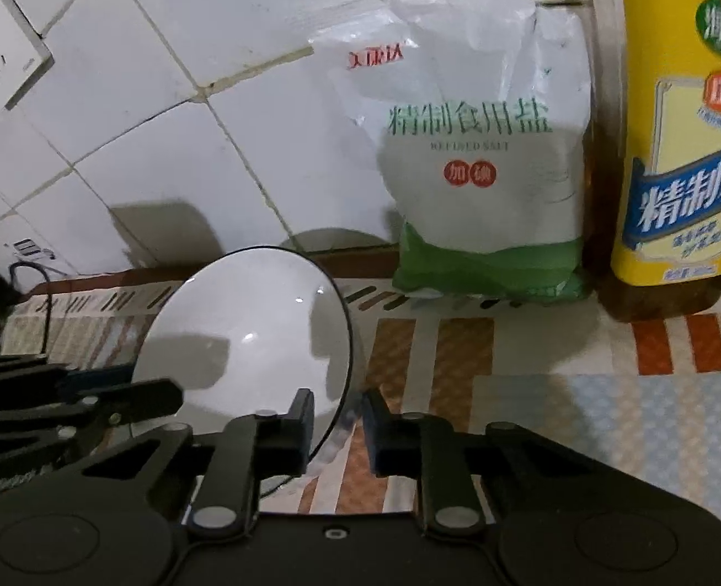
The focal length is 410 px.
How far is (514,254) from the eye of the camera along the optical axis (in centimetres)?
16.8

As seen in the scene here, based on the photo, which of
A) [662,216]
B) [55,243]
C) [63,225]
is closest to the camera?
[662,216]

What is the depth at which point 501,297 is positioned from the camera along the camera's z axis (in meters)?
0.193

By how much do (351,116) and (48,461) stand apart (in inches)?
7.53

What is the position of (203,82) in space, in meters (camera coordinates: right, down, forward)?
(-0.082, -0.113, 0.187)

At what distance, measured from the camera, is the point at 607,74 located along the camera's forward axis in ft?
0.357

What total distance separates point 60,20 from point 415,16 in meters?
0.198

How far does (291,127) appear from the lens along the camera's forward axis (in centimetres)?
20.6

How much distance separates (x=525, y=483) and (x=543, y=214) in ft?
0.396

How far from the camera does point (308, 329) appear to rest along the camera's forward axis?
0.561ft

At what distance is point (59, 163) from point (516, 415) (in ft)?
1.169

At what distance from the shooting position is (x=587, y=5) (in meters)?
0.104

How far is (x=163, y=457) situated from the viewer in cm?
7.1

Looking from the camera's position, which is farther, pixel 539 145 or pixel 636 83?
pixel 539 145

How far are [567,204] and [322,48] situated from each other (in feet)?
0.407

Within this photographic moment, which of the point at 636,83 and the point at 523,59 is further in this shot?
the point at 523,59

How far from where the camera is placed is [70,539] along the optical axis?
39 mm

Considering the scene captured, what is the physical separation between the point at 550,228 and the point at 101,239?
36.7cm

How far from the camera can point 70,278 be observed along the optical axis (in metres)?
0.408

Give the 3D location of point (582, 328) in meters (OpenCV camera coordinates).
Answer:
(0.109, 0.016, 0.179)

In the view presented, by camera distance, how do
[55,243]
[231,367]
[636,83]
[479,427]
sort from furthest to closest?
[55,243], [231,367], [479,427], [636,83]

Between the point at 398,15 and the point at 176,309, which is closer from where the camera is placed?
the point at 398,15

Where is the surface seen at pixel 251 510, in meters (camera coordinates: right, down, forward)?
(-0.017, 0.035, 0.058)
